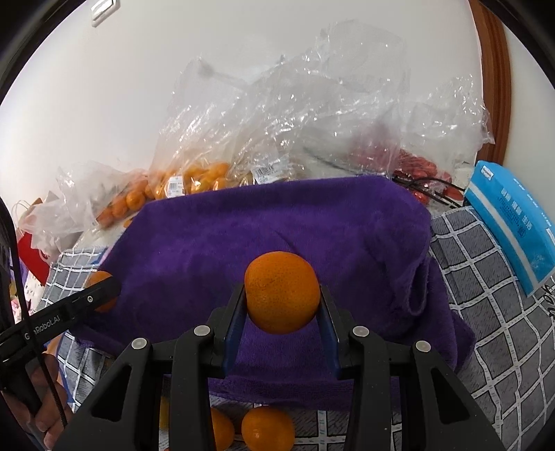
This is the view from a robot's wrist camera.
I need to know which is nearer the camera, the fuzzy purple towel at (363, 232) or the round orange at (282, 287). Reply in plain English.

Weighing the fuzzy purple towel at (363, 232) against the round orange at (282, 287) for camera distance, the nearer is the round orange.

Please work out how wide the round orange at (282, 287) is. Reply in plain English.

From the image, the width of the round orange at (282, 287) is estimated at 4 centimeters.

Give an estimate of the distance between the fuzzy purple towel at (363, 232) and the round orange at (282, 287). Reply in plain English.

Taking depth into account, the fuzzy purple towel at (363, 232) and the round orange at (282, 287) are 13 centimeters apart.

